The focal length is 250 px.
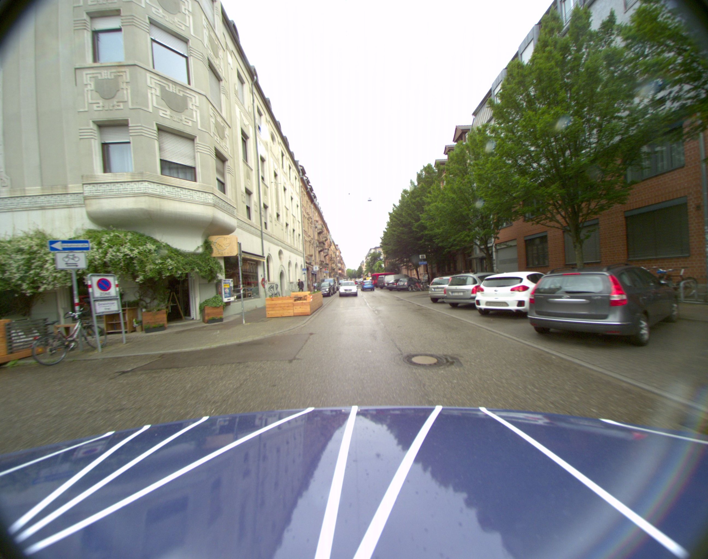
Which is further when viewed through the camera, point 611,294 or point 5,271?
point 5,271

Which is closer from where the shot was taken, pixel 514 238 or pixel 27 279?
pixel 27 279

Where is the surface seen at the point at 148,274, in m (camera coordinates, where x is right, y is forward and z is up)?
(-6.82, 8.19, 0.26)

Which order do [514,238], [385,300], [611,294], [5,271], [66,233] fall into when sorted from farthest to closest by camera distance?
[514,238] → [385,300] → [66,233] → [5,271] → [611,294]

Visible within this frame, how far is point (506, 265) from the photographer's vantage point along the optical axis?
22.8m

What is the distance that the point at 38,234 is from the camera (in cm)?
893

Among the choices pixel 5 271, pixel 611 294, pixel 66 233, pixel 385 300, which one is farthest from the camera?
pixel 385 300

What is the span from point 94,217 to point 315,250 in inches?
1352

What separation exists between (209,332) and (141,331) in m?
2.09

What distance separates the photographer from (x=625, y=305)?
14.5 feet

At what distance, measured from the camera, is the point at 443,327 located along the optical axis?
27.0 ft

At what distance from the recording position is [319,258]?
151 feet

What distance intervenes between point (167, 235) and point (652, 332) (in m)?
13.9

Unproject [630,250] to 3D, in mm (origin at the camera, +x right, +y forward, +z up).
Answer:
(13781, 12444, 1567)

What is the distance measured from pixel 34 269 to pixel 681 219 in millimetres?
24243

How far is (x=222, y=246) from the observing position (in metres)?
10.3

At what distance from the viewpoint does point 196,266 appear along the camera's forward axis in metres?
9.68

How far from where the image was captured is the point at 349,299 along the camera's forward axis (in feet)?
74.0

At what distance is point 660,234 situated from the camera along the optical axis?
11.2m

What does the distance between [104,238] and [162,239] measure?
5.00 feet

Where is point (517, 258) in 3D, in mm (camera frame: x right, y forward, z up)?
(13804, 21180, 2072)

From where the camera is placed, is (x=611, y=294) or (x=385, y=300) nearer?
(x=611, y=294)

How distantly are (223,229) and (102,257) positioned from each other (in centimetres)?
404
